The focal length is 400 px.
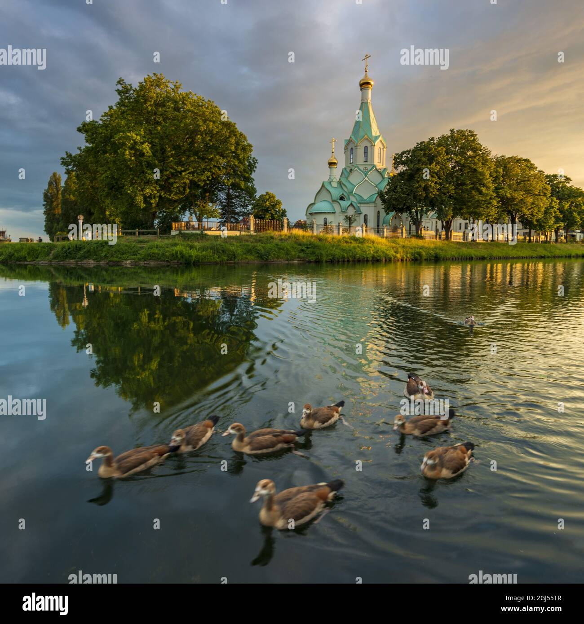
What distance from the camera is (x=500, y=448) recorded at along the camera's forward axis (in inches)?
254

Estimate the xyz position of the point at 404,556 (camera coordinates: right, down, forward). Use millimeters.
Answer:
(1213, 2636, 4320)

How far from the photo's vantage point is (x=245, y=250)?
159ft

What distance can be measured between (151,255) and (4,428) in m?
40.2

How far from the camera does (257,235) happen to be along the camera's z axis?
53688 mm

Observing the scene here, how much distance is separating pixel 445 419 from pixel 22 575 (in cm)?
624

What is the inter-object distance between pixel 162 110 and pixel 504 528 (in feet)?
179

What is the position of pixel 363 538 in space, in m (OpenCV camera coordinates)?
(0.81, 2.59, 4.59)

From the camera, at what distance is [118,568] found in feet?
13.9

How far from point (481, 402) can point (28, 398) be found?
31.2 ft

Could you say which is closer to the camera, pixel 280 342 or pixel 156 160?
pixel 280 342

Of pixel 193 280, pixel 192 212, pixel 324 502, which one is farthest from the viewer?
pixel 192 212

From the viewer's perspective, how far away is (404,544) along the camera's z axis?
14.7ft

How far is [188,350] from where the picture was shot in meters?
11.8

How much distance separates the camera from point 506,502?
5188 mm

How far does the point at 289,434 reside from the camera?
21.5 ft

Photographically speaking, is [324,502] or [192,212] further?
[192,212]

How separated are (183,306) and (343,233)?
161 feet

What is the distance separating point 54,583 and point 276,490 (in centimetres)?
264

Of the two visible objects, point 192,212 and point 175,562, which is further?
point 192,212

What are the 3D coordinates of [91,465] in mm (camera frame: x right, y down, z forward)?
(-3001, 2302, 5996)

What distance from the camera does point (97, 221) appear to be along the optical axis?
6556cm
